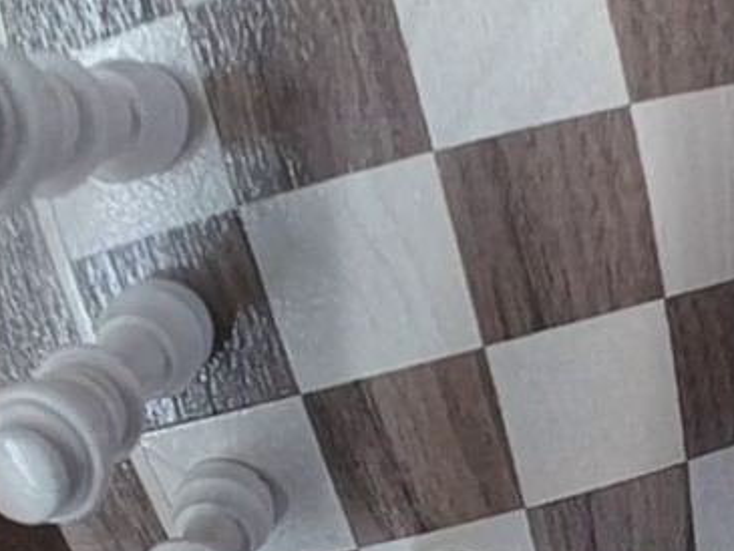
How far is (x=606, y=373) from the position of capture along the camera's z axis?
10.3 cm

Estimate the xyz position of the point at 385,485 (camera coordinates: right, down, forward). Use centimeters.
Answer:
(0.3, 3.4, 10.9)

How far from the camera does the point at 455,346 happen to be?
4.04 inches

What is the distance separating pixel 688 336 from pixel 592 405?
0.063 feet

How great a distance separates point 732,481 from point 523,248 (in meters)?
0.059

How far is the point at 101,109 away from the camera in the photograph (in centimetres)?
6.8

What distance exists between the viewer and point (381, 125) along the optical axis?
96 millimetres

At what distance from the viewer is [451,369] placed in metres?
0.104

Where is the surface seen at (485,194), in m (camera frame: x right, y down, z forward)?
(0.017, -0.012, 0.097)

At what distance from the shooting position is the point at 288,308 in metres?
0.103

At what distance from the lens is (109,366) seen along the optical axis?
73 millimetres

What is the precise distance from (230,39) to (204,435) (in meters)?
0.062

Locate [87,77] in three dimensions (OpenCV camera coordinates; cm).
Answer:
(-3.0, -2.1, 6.7)

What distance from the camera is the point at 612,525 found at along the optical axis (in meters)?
0.109

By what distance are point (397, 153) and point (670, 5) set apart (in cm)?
4.7

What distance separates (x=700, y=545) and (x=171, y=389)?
9.7cm

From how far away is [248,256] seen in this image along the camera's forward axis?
0.101m
